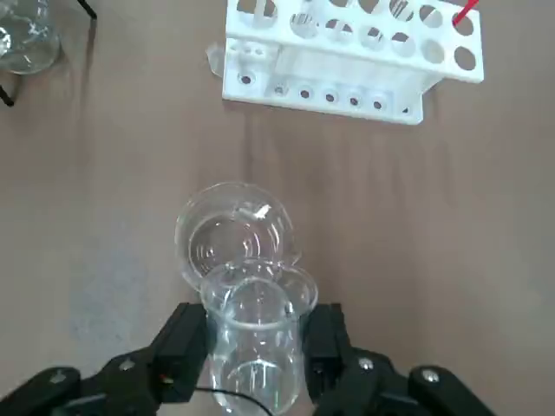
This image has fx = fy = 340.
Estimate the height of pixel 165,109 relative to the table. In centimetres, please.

0.0

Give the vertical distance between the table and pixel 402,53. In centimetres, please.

9.7

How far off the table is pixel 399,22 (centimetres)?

9.8

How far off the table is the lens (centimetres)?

31.5

